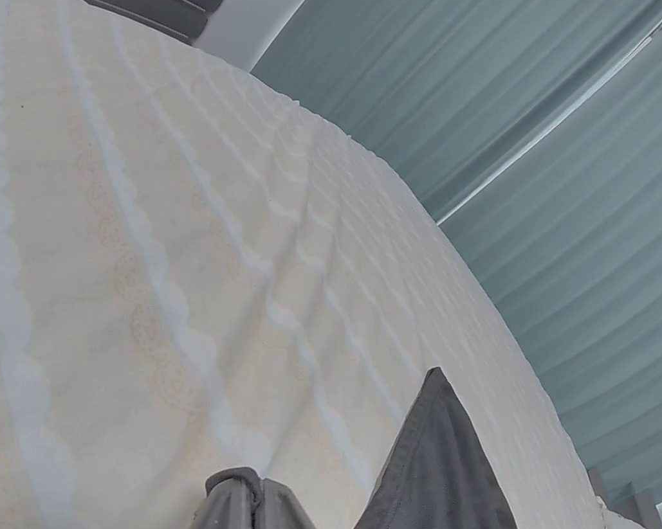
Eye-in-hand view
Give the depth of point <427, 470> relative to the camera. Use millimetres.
217 millimetres
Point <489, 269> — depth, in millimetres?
1524 millimetres
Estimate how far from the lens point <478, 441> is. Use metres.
0.303 metres
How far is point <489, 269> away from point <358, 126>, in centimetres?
98.0 centimetres
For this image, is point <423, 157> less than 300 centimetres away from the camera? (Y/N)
Y
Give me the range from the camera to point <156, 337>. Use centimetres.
13.2 centimetres
